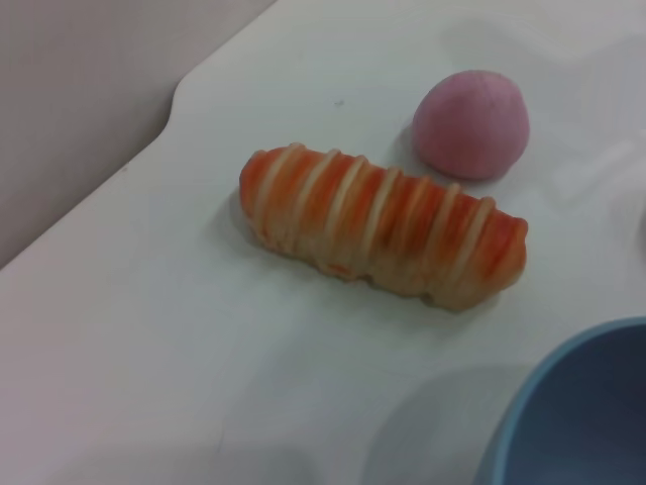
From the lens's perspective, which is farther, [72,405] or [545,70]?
[545,70]

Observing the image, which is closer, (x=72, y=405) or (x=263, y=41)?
(x=72, y=405)

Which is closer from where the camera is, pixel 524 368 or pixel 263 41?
pixel 524 368

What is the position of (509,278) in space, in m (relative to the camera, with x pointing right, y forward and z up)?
(0.088, 0.281, -0.015)

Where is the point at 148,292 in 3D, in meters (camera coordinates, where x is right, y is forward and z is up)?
(-0.082, 0.302, -0.023)

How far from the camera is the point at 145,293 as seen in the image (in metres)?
0.301

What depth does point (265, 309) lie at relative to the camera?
0.974 ft

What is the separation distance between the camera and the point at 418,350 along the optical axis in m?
0.285

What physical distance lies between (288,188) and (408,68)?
0.173 m

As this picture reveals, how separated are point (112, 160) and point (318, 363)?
0.194 metres

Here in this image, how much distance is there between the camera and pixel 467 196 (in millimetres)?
295

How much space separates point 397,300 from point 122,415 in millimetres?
135

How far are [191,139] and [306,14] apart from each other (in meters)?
0.153

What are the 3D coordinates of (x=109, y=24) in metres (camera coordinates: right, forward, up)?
(-0.111, 0.334, 0.119)

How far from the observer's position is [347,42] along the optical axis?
43.7 cm

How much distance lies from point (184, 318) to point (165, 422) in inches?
2.00

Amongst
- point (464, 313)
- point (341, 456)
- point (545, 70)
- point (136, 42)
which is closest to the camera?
point (341, 456)

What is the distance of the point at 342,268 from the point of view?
298mm

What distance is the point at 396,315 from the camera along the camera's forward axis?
11.66 inches

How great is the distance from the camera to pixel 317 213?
28.8 centimetres

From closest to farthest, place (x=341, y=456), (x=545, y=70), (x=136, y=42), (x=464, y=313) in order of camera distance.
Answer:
(x=341, y=456)
(x=464, y=313)
(x=136, y=42)
(x=545, y=70)

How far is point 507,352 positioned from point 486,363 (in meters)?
0.012

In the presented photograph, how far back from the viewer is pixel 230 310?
0.971ft
